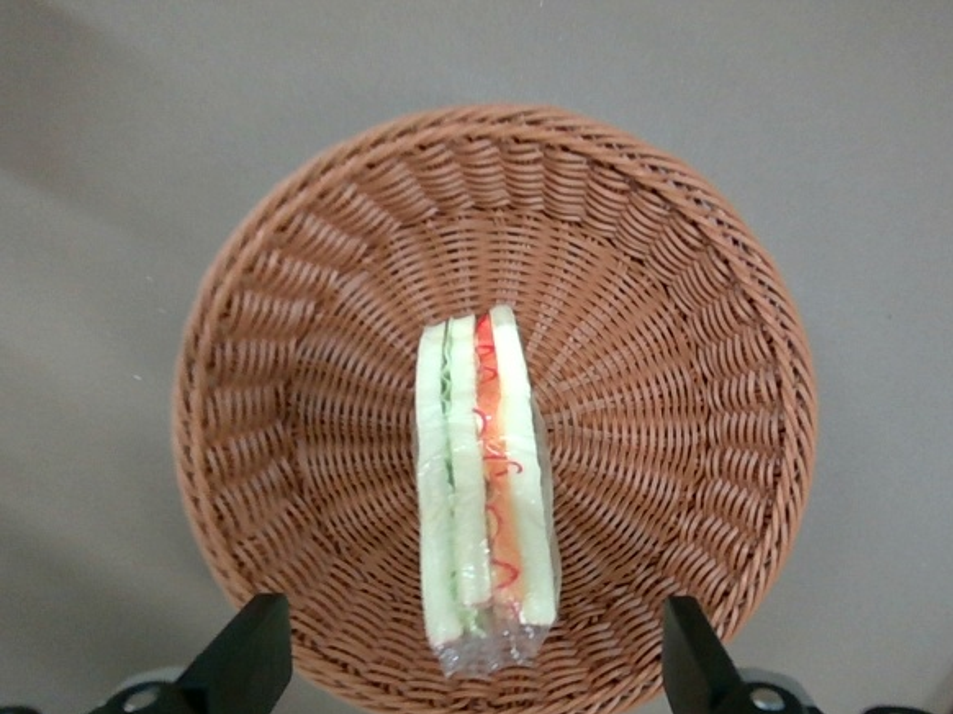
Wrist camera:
**How far must the jaws travel forward to reach the level of the round reddish-brown wicker basket located at column 279, row 329, in millimeters? Number only.**
160

**Q: in the end effector's frame, how should the end effector translate to align with the round reddish-brown wicker basket located at column 279, row 329, in millimeters?**
left 109, up 62

